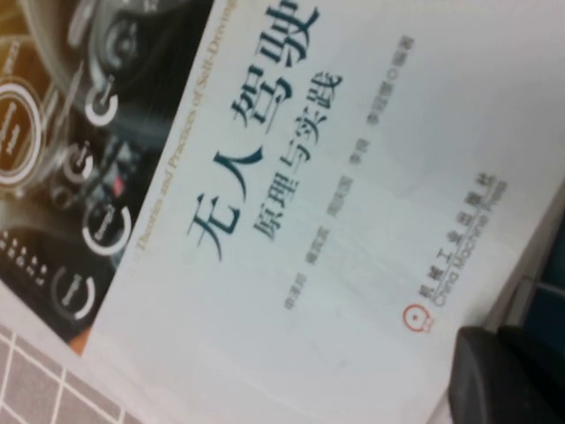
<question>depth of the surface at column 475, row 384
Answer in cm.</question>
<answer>Looks like 10.0 centimetres.</answer>
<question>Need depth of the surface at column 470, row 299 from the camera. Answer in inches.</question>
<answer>The camera is 5.2 inches from the surface at column 470, row 299.</answer>
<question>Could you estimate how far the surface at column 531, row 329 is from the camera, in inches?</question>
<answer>Close to 5.2 inches.</answer>
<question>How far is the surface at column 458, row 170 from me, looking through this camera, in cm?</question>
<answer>13.2 centimetres or so.</answer>
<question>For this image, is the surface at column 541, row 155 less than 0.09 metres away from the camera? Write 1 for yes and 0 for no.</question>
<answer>0</answer>
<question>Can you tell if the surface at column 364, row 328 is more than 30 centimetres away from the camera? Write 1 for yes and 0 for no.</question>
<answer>0</answer>
